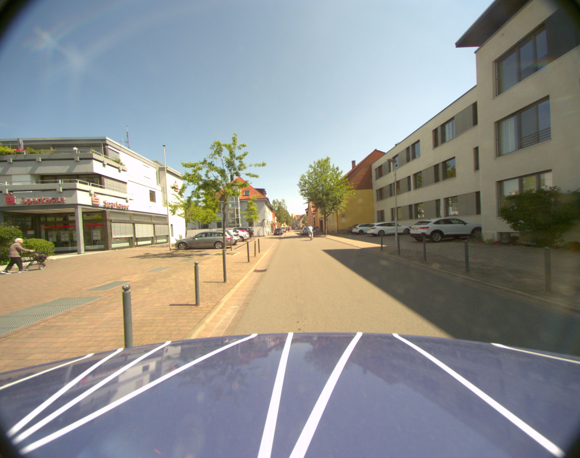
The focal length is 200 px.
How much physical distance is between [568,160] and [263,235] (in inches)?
1310

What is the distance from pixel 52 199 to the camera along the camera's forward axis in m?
13.7

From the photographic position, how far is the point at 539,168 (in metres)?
9.29

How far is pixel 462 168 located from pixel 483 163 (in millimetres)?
5067

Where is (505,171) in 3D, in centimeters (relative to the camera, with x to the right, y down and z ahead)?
(1125, -312, 1069)

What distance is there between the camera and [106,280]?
7.26 m

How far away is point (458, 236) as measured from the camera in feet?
42.4

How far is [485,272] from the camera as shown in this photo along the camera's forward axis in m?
6.12

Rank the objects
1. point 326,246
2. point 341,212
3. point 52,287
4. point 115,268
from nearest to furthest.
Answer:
point 52,287 → point 115,268 → point 326,246 → point 341,212

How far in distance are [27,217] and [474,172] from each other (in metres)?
33.5

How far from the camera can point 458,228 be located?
1299cm

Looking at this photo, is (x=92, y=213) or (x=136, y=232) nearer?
(x=92, y=213)

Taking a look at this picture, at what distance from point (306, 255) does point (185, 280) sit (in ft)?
21.7

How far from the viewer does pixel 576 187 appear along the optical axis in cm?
811

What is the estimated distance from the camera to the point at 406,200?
943 inches

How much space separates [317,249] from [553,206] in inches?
428

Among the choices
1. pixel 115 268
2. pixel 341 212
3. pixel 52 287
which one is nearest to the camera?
pixel 52 287

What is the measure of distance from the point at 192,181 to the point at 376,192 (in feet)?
91.2

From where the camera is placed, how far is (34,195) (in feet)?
44.7

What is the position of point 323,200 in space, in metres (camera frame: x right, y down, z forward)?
(4.44, -4.21, 27.84)

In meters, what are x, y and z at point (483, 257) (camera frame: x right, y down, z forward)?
(7.66, 1.05, 8.10)

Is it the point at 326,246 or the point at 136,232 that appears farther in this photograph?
the point at 136,232

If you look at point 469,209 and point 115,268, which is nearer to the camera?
point 115,268
